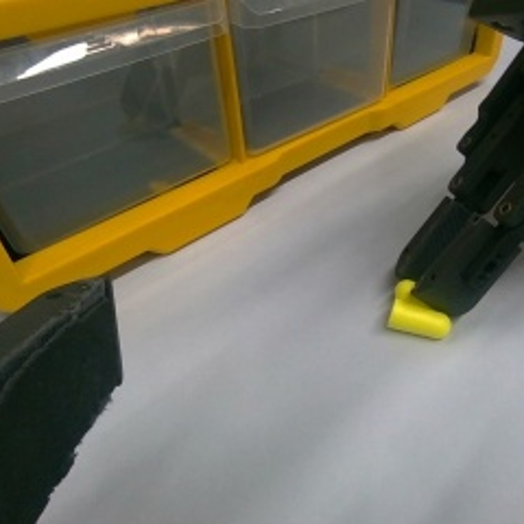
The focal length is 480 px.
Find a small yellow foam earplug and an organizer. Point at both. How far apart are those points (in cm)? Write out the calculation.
Small yellow foam earplug: at (415, 319), depth ≈ 19.2 cm
Organizer: at (75, 129), depth ≈ 18.8 cm
Difference in the image plane ≈ 15.6 cm
Depth difference = 19.2 - 18.8 = 0.4 cm
Straight-line distance = √(difference in the image plane² + depth difference²) = √(15.6² + 0.4²) = 15.6 cm
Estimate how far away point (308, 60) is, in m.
0.255
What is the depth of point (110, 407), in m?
0.177
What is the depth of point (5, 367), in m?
0.063
